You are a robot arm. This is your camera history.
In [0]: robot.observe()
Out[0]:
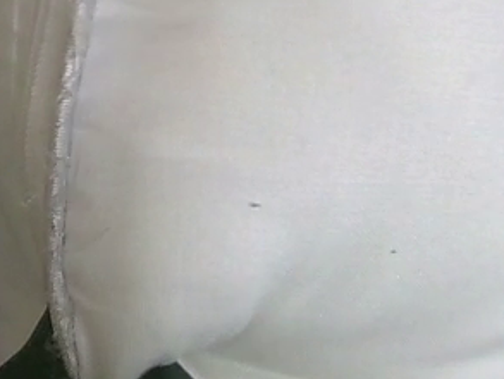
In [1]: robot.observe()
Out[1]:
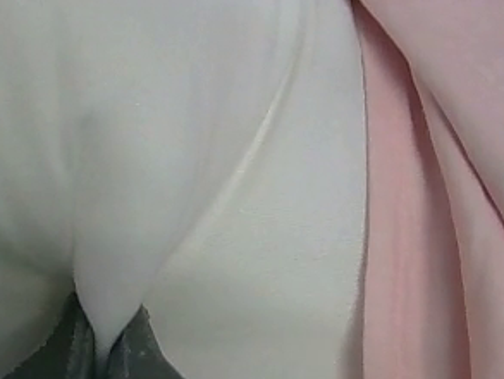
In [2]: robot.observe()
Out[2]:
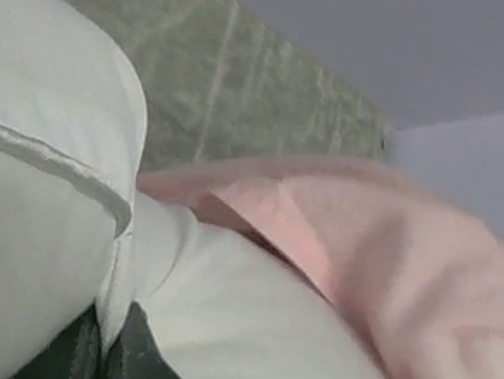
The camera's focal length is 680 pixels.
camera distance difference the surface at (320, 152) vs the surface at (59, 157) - 58.1 cm.
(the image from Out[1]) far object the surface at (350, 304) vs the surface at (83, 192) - The surface at (350, 304).
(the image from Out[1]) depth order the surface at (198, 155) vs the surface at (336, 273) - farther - The surface at (336, 273).
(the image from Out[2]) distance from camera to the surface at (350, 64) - 74.3 cm.
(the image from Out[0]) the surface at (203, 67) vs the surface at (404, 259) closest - The surface at (203, 67).
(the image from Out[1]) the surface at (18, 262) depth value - 13.7 cm.
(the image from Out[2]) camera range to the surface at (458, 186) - 87.2 cm.
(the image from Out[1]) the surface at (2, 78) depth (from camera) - 13.4 cm.
